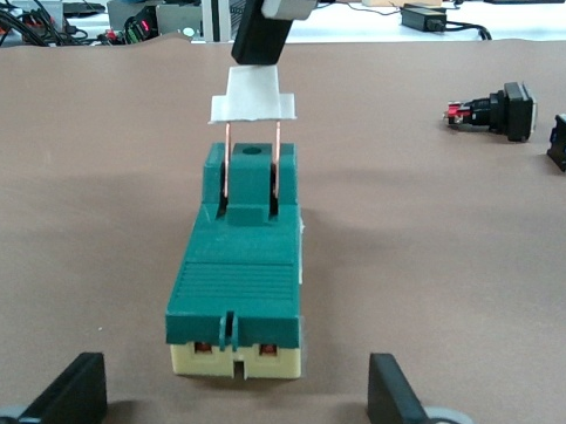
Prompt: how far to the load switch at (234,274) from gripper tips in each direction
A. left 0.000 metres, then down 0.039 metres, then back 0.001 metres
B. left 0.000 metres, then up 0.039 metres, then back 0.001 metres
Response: B

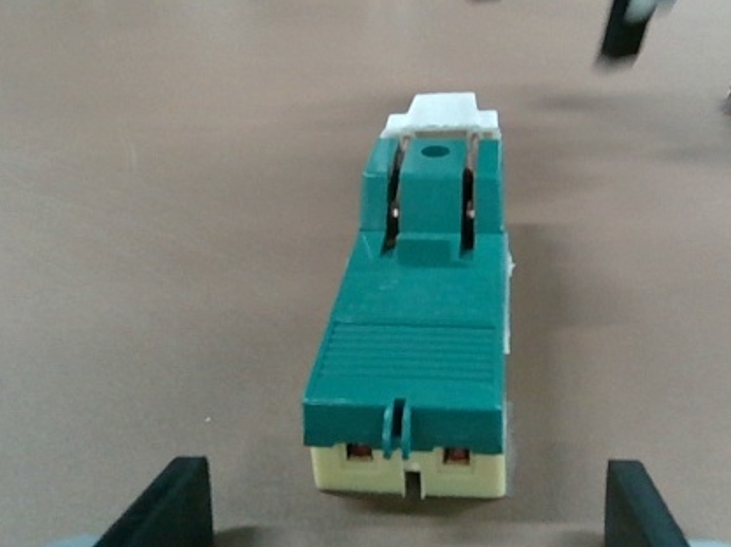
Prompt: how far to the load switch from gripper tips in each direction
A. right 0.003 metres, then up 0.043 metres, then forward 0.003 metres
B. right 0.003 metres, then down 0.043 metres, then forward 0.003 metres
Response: A

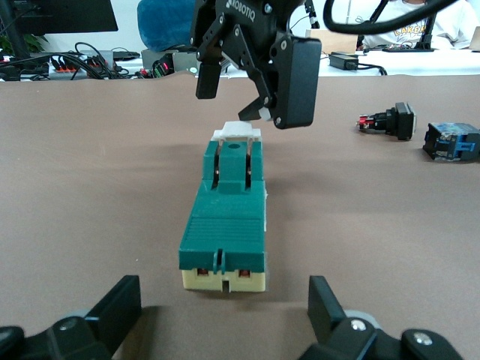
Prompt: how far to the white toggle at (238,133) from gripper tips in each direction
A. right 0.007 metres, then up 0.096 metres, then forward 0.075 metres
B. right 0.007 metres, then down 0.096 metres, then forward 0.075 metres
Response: A

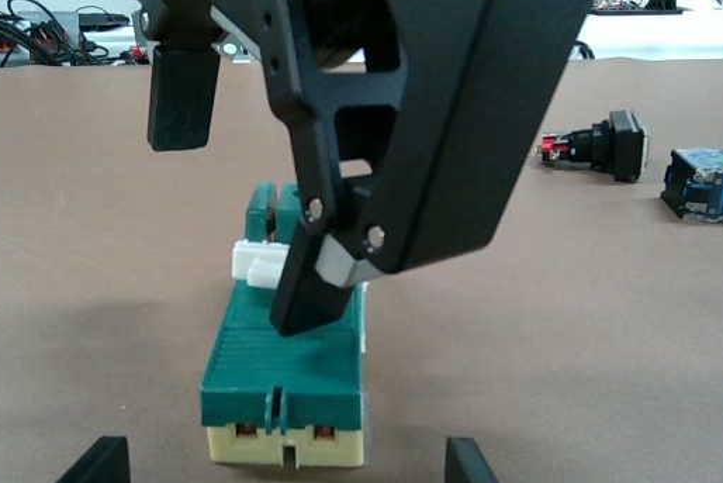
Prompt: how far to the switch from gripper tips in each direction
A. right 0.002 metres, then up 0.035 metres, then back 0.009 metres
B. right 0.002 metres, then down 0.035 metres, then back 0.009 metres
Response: A

